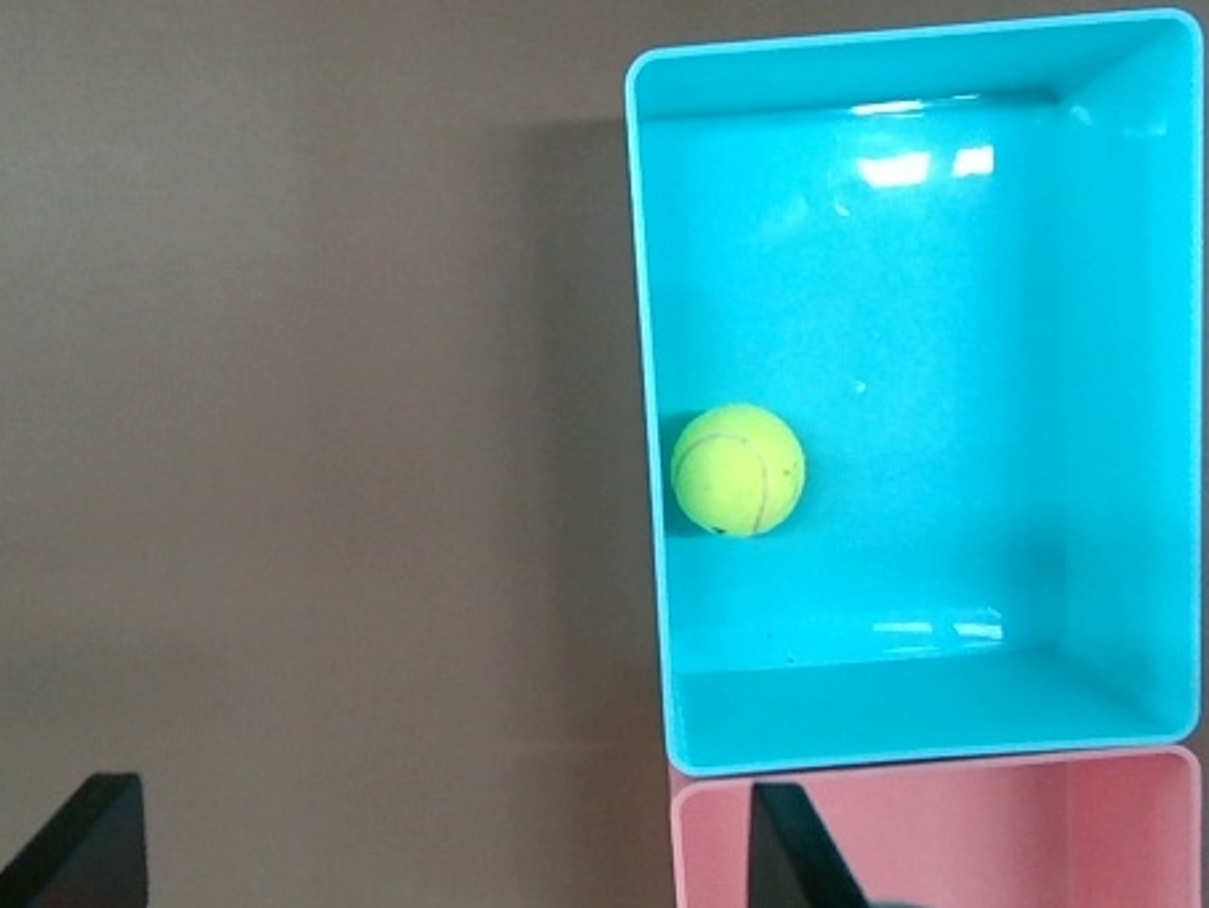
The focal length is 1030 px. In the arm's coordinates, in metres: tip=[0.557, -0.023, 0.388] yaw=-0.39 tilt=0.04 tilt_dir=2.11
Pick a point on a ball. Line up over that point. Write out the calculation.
Ball: pixel (738, 464)
Where the gripper would land: (518, 479)
Gap right in the picture: about 0.103 m
Gap up in the picture: about 0.013 m
Picture right, in the arm's axes = (cos(yaw), sin(yaw)) = (cos(-0.39), sin(-0.39)) = (0.925, -0.380)
Picture up, in the arm's axes = (-sin(yaw), cos(yaw)) = (0.380, 0.925)
Move = gap right * picture right + gap up * picture up = 0.103 * (0.925, -0.380) + 0.013 * (0.380, 0.925) = (0.100, -0.027) m
Goal = tip + move = (0.557, -0.023) + (0.100, -0.027) = (0.657, -0.050) m
Distance to move = sqrt(0.100^2 + (-0.027)^2) = 0.104 m
Lined up before the move (within 0.02 m)? 0.104 >= 0.02, so no
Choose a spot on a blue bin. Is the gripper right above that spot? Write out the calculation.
Blue bin: pixel (922, 240)
Where the gripper would land: (518, 479)
Gap right in the picture: about 0.207 m
Gap up in the picture: about 0.117 m
Picture right, in the arm's axes = (cos(yaw), sin(yaw)) = (cos(-0.39), sin(-0.39)) = (0.925, -0.380)
Picture up, in the arm's axes = (-sin(yaw), cos(yaw)) = (0.380, 0.925)
Move = gap right * picture right + gap up * picture up = 0.207 * (0.925, -0.380) + 0.117 * (0.380, 0.925) = (0.236, 0.030) m
Goal = tip + move = (0.557, -0.023) + (0.236, 0.030) = (0.793, 0.007) m
Distance to move = sqrt(0.236^2 + 0.030^2) = 0.238 m
Lined up (within 0.02 m)? 0.238 >= 0.02, so no
